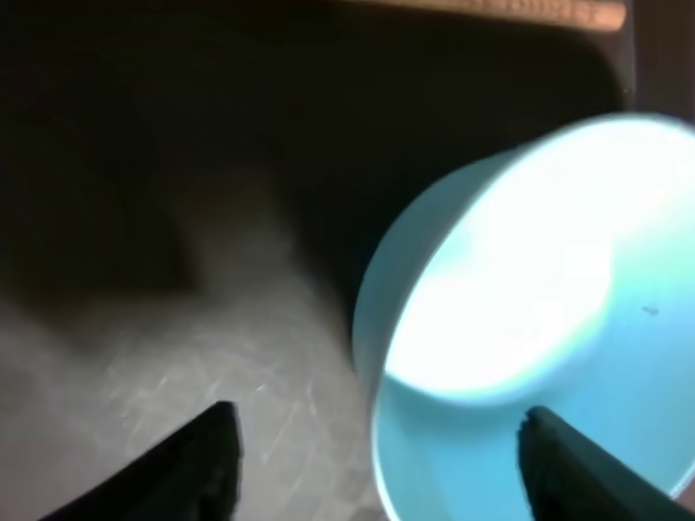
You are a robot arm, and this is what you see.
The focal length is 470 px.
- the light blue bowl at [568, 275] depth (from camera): 147 mm.
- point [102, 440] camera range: 123 mm.
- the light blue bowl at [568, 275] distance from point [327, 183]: 84 mm.
